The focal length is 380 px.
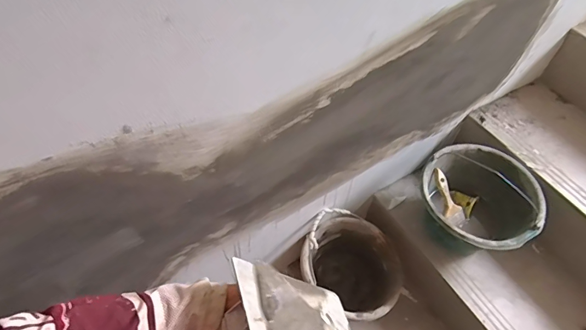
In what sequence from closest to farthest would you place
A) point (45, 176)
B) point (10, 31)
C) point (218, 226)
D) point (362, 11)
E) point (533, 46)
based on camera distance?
1. point (10, 31)
2. point (45, 176)
3. point (362, 11)
4. point (218, 226)
5. point (533, 46)

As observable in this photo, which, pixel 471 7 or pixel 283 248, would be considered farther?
pixel 283 248

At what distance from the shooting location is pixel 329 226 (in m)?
1.011

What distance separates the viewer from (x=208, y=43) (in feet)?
1.391

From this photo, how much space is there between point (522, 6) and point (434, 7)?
29.8 cm

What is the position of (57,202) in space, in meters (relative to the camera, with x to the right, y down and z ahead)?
(-0.290, 0.046, 0.473)

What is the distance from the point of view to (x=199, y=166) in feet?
1.882

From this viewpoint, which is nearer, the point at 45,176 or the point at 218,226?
the point at 45,176

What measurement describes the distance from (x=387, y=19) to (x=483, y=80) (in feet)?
1.574

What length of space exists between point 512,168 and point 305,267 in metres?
0.554

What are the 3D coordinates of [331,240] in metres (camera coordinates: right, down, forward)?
(0.108, 0.212, 1.071)

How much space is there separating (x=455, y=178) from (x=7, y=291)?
3.133 ft

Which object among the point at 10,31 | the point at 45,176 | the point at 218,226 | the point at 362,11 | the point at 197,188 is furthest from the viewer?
the point at 218,226

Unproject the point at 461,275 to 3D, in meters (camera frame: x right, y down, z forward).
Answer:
(0.413, 0.270, 0.940)

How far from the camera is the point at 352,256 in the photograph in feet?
3.539

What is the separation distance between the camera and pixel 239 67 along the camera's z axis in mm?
476

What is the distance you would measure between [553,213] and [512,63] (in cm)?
37.5

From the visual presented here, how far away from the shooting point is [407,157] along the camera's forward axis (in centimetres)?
100.6

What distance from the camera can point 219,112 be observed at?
51.2cm

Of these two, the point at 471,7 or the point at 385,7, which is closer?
the point at 385,7

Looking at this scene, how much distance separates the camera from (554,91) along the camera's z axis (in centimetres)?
106.3

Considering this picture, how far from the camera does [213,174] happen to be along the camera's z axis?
0.607m

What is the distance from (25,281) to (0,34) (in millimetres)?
385
